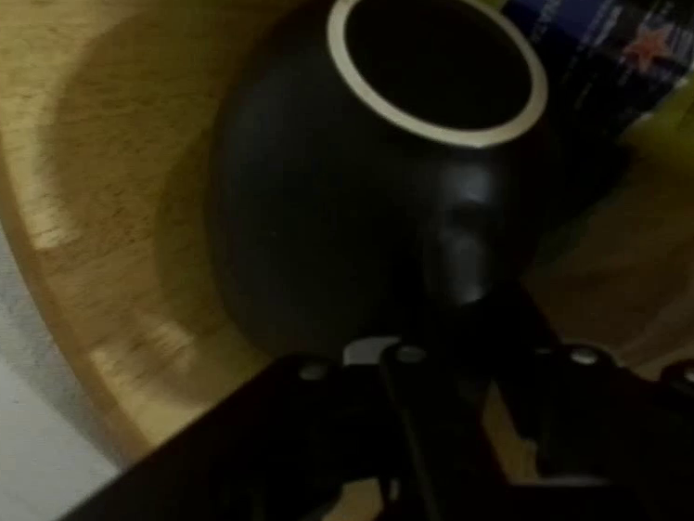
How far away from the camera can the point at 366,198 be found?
16.3cm

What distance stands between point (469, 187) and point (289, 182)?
4.4cm

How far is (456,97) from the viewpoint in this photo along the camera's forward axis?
169 millimetres

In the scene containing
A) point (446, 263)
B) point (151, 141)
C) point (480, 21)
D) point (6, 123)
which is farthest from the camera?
point (151, 141)

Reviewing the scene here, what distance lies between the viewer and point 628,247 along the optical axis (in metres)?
0.228

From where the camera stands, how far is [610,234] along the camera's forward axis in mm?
231

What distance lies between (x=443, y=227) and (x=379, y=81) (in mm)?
39

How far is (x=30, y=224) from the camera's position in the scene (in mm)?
228

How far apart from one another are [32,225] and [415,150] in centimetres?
14.1

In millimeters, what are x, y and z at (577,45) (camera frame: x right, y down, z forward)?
(69, -64, 204)

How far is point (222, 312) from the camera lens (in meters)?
0.251

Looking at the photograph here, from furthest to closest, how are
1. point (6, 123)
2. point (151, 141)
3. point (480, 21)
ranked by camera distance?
point (151, 141)
point (6, 123)
point (480, 21)

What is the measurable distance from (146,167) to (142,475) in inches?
6.68

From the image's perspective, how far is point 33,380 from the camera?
27.3 cm

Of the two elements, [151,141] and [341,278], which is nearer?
[341,278]

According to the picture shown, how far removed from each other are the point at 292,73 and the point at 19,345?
0.187 metres

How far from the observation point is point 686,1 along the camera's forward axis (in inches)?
7.63

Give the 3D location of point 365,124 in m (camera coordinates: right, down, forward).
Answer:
(0.004, -0.032, 0.161)

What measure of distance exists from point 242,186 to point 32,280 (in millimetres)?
101

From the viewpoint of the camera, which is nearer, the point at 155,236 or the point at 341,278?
the point at 341,278

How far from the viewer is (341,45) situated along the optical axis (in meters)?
0.168

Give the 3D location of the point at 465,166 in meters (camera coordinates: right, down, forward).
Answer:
(0.028, -0.022, 0.160)

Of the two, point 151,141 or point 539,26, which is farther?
point 151,141
